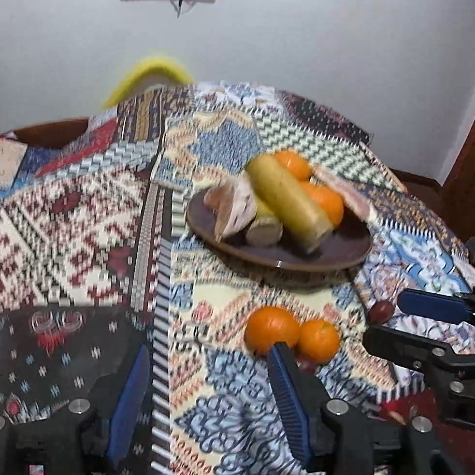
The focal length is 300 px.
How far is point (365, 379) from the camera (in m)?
0.19
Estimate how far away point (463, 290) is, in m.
0.29
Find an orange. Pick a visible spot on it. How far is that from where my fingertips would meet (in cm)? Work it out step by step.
Where the fingertips would meet: pixel (209, 352), depth: about 13.1 cm
Orange: pixel (269, 325), depth: about 18.7 cm
Forward = object depth - fingertip depth = 18.7 - 13.1 = 5.6 cm
Right of the fingertips: about 3.9 cm
Down from the fingertips: about -0.2 cm
Distance = sqrt(forward^2 + right^2 + down^2) = sqrt(5.6^2 + 3.9^2 + (-0.2)^2) = 6.8 cm
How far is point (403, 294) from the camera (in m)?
0.18
